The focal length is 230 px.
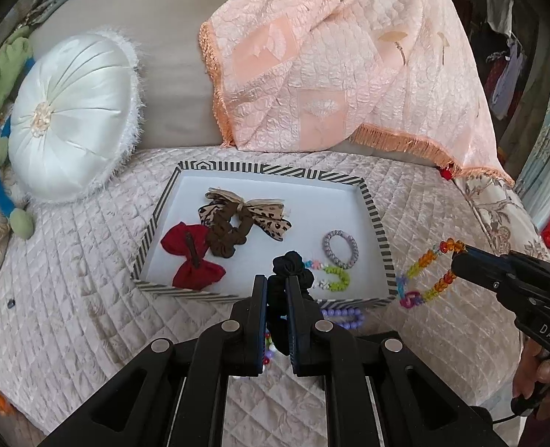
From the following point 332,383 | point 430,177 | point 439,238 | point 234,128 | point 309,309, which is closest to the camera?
point 332,383

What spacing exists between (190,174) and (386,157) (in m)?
0.469

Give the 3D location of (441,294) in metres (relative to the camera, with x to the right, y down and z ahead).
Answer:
(0.274, 0.114, 0.286)

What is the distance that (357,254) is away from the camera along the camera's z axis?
0.310 metres

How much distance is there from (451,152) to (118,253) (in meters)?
0.835

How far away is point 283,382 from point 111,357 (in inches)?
8.08

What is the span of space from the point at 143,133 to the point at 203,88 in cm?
18.5

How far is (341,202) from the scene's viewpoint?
38.9 centimetres

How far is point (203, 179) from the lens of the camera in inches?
15.15

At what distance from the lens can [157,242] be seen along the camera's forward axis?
0.293 m

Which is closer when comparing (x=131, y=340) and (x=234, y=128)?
(x=131, y=340)

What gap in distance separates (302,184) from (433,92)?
416mm

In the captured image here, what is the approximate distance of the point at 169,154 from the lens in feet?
1.503

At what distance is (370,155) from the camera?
51.8cm

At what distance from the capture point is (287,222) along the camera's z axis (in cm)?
32.0

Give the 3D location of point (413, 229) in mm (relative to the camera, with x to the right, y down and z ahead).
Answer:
(263, 9, 374)

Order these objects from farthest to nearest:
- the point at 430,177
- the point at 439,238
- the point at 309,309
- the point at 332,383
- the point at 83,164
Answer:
the point at 430,177 → the point at 439,238 → the point at 83,164 → the point at 309,309 → the point at 332,383

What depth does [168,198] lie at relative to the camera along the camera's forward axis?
12.95 inches

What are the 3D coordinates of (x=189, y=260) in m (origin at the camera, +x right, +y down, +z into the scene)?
(-0.108, 0.046, 0.268)

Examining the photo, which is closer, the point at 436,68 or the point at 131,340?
the point at 131,340

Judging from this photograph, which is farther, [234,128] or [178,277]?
[234,128]

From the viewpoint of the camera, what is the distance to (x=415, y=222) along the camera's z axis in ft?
1.265

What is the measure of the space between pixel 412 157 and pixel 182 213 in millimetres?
576
